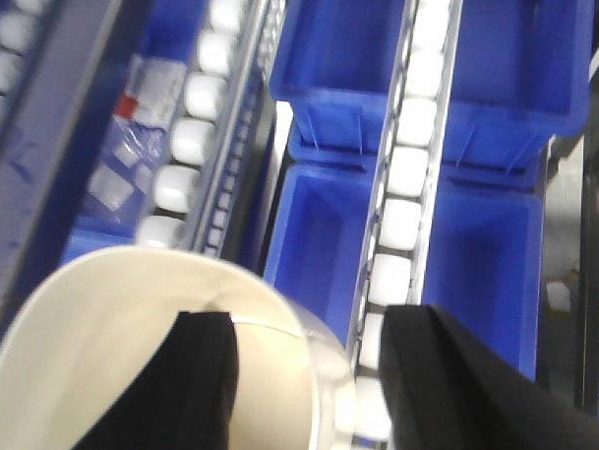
Depth reading at pixel [31, 358], in millimetres? Approximately 211 mm.
How far is pixel [71, 172] from where the picture was taken, in millimetres? The depth is 308 mm.
What is the true 3D distance from pixel [149, 438] to pixel [31, 358], in millimetres? Just about 163 mm.
Pick the farther one: pixel [149, 438] or pixel [479, 229]. Pixel [479, 229] is deeper.
Estimate, in the real 3D scene, the distance from pixel [226, 154] to pixel [71, 172]. (Unit: millimetres) The distance is about 97 mm.
Could you estimate how far pixel [363, 366] is from the camera, in millimetres? I'd say 280 mm.
